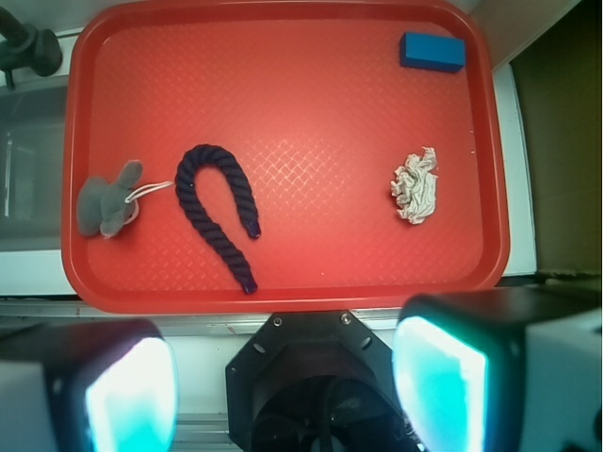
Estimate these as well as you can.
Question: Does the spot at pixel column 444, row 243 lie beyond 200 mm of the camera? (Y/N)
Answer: Y.

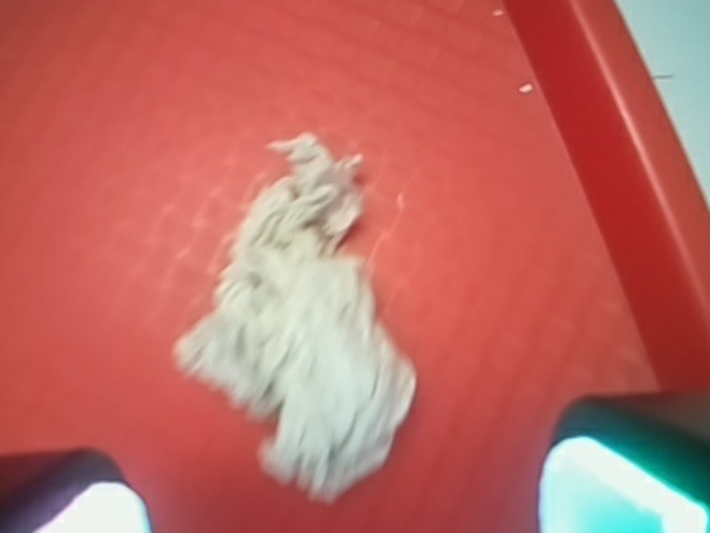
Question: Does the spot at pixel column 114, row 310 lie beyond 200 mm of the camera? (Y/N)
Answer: N.

